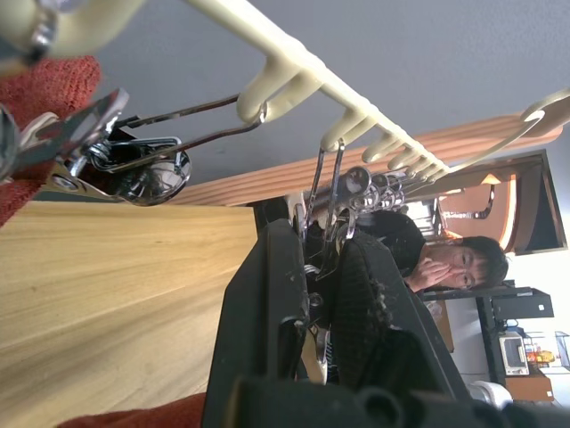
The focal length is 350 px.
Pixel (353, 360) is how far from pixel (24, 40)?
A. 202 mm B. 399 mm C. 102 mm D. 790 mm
C

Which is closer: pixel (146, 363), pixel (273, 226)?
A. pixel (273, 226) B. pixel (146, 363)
A

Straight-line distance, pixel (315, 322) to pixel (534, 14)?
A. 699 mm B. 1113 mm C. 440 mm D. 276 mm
C

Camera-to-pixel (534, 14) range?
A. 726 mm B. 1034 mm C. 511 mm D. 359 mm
D

